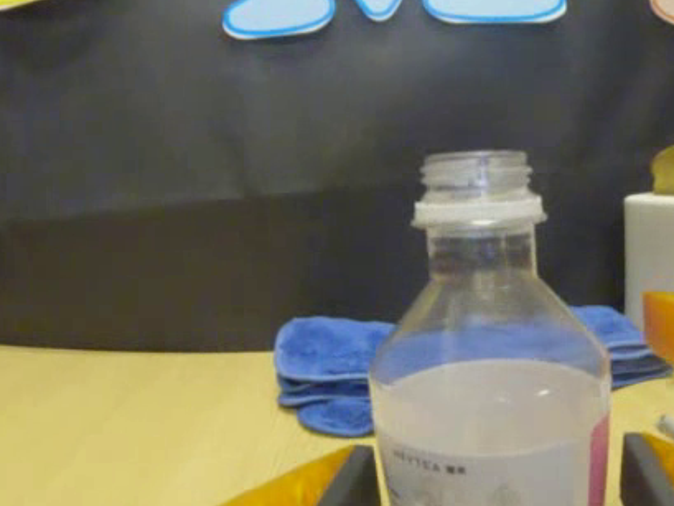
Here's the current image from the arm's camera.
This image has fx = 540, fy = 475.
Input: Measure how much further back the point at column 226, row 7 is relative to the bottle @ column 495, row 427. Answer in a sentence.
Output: How much farther the point at column 226, row 7 is than the bottle @ column 495, row 427 from the camera: 15.8 inches.
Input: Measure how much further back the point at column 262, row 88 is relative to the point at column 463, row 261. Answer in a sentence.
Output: How much farther the point at column 262, row 88 is than the point at column 463, row 261 from the camera: 15.7 inches.
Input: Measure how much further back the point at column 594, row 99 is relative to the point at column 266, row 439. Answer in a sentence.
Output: How much farther the point at column 594, row 99 is than the point at column 266, row 439 from the camera: 4.3 inches.
